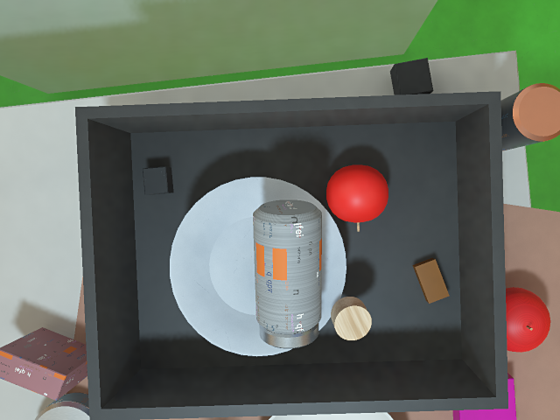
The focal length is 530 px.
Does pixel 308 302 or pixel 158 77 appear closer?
pixel 308 302

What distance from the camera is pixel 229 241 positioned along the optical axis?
22.02 inches

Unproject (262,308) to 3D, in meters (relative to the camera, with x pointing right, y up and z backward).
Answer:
(-0.016, -0.092, -0.496)

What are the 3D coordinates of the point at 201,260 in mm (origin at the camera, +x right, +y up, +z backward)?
(-80, -52, -548)

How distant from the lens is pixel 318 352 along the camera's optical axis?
61.9 centimetres

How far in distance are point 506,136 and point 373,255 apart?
0.649 feet

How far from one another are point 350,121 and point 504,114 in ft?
0.52

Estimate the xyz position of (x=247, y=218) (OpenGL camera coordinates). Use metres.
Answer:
(-0.035, -0.009, -0.566)

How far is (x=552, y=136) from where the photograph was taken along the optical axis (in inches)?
18.49

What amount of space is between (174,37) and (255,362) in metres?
0.67

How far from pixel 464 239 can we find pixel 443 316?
0.10m

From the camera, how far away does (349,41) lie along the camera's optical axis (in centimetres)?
116.0

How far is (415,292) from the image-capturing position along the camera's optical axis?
610 millimetres

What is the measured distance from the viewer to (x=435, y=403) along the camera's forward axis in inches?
19.51

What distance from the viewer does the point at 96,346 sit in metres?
0.52

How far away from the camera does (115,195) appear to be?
0.57 metres

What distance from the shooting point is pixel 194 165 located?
62.2cm

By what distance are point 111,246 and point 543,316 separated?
45.9 centimetres

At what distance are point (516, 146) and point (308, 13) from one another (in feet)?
1.82
